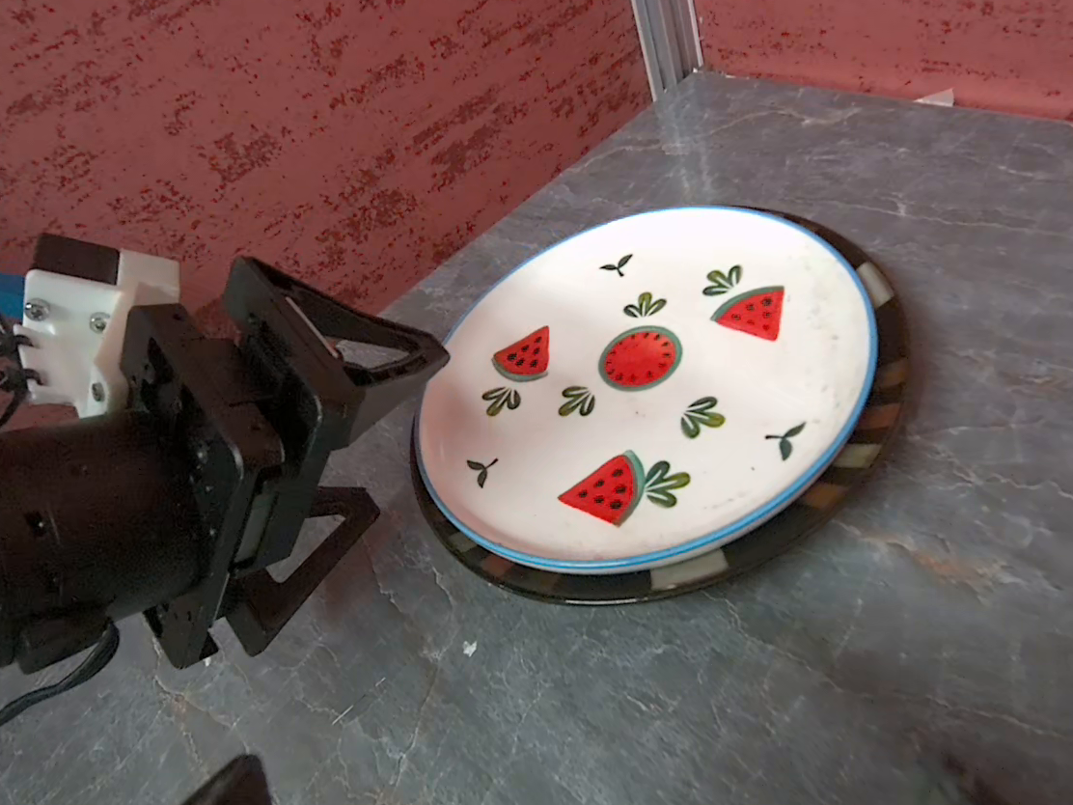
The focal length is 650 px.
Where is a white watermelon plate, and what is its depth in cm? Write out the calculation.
Location: (645, 384)
Edge pixels: (432, 497), (860, 284)
Span in the image = √((860 − 432)² + (497 − 284)²) = 478 px
Real span ≈ 19.8 cm
Depth = focal length × real span ÷ span in the image = 650 × 19.8 ÷ 478 = 26.9 cm
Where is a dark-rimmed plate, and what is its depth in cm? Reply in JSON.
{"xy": [881, 403], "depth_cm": 24.1}
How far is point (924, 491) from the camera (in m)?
0.24
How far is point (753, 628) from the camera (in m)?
0.23
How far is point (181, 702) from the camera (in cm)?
29.0
